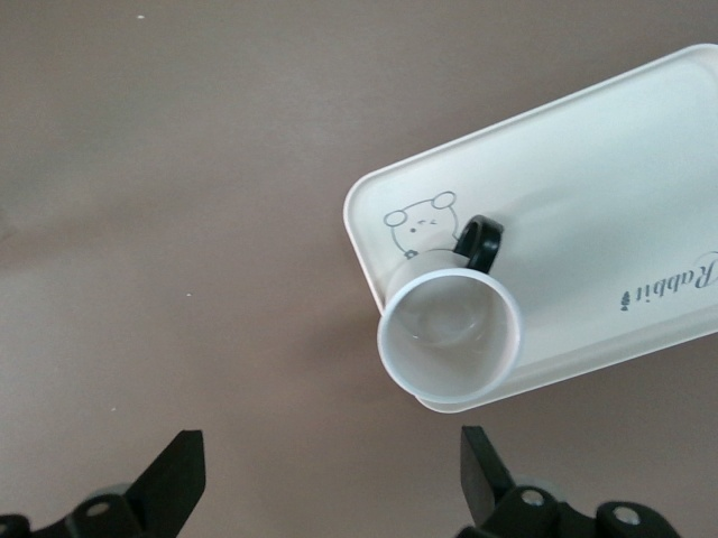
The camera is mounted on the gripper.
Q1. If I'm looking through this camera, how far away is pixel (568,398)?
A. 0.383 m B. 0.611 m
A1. A

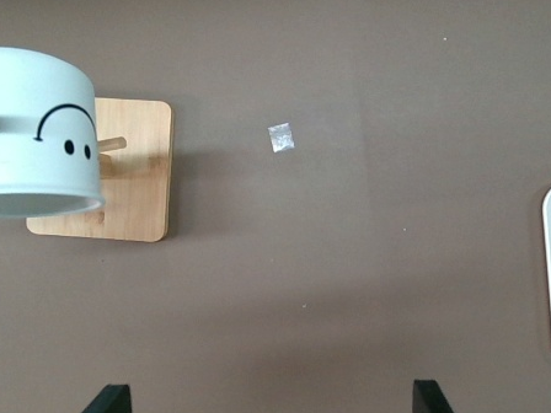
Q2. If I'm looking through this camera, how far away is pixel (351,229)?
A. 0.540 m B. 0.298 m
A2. A

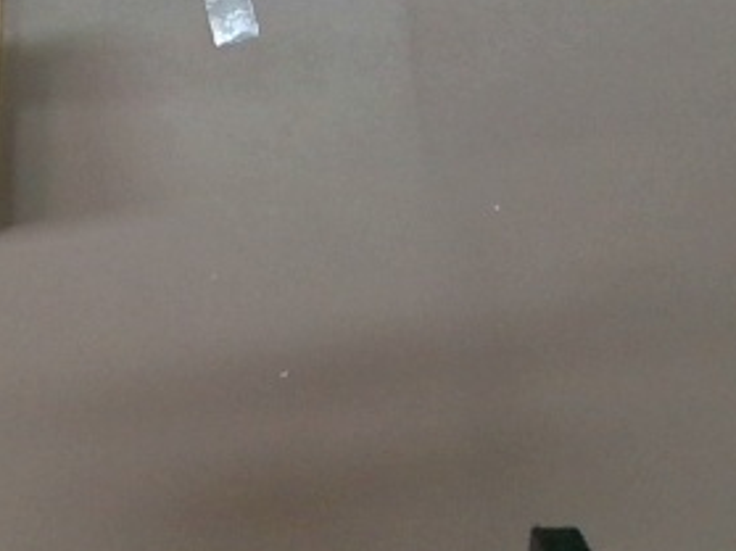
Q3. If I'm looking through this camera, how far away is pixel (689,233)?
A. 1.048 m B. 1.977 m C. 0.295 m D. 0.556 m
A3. D

